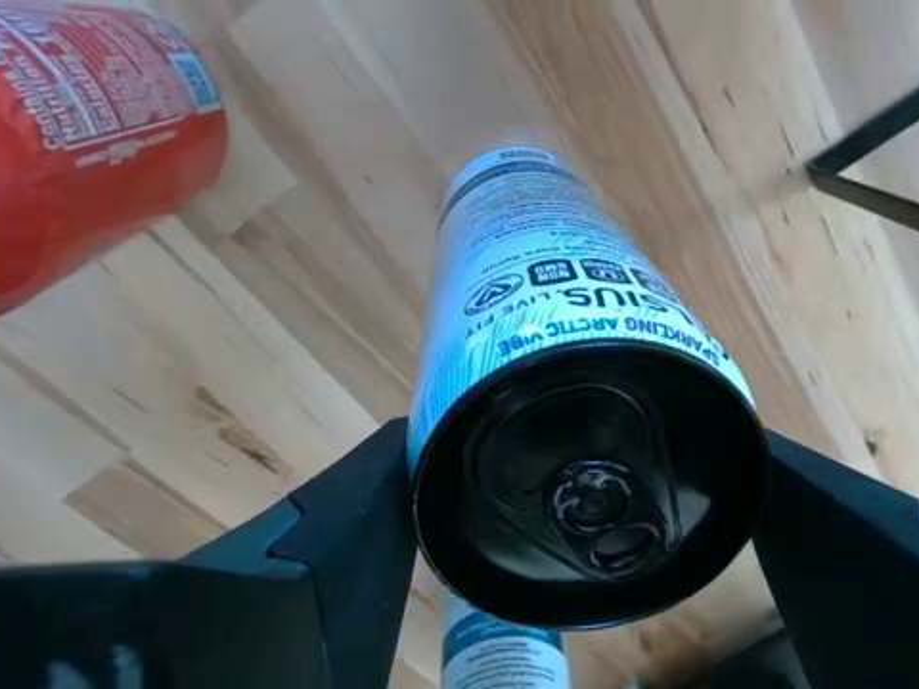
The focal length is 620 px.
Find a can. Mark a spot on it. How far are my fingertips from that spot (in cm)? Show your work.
Where the fingertips would meet: at (598, 451), depth ≈ 10.9 cm
Can: at (588, 452), depth ≈ 8.9 cm
Ahead = object depth - fingertip depth = 8.9 - 10.9 = -2.0 cm
Right of the fingertips ≈ -0.3 cm
Down from the fingertips ≈ -0.3 cm
Straight-line distance = sqrt(ahead^2 + right^2 + down^2) = sqrt((-2.0)^2 + (-0.3)^2 + (-0.3)^2) = 2.0 cm
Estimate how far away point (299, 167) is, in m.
0.22
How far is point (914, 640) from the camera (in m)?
0.07
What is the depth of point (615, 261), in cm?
10.9
